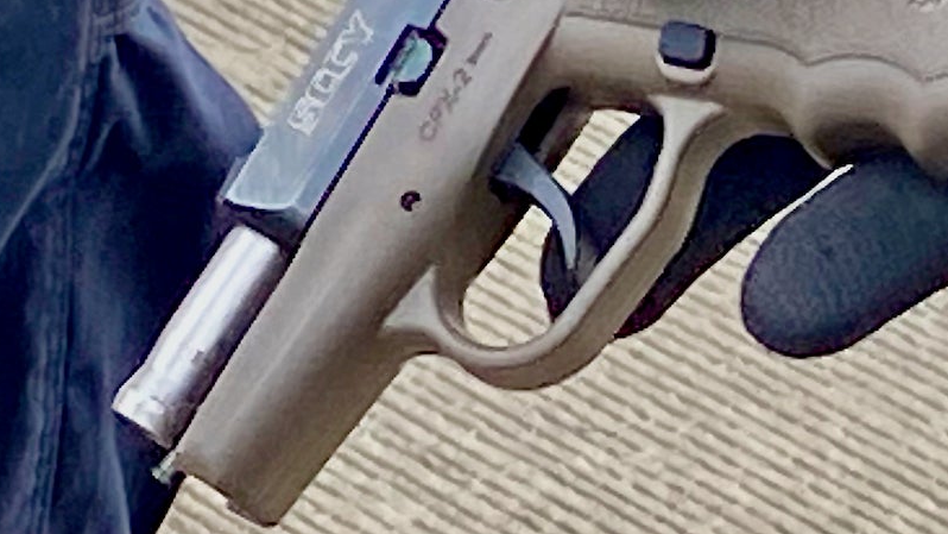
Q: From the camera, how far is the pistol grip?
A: 0.545 m.
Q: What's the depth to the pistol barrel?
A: 0.584 m.
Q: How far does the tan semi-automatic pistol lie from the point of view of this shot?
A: 0.581 m.
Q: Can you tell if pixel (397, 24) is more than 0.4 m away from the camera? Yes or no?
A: Yes.
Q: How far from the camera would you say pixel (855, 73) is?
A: 0.545 m.
